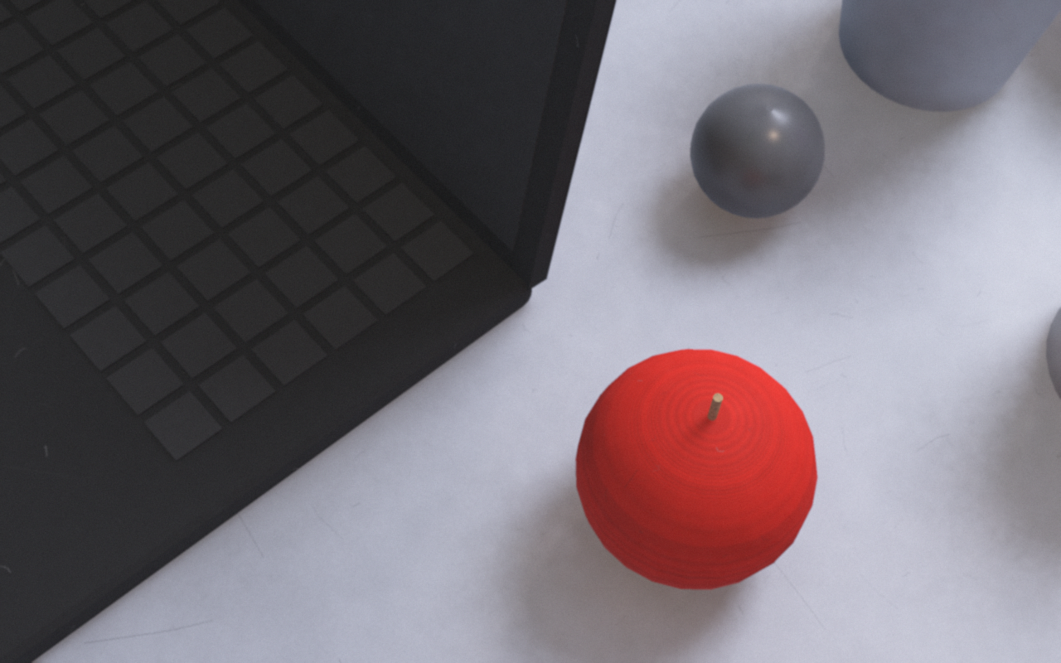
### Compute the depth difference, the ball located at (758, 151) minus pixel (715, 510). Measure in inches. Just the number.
3.1

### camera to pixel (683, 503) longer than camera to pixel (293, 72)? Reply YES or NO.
NO

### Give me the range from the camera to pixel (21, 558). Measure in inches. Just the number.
17.0

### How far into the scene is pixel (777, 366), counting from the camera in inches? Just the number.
19.3

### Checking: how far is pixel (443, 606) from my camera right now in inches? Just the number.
17.5

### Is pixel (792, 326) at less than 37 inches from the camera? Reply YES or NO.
YES

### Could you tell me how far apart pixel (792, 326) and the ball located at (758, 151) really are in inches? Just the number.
2.2

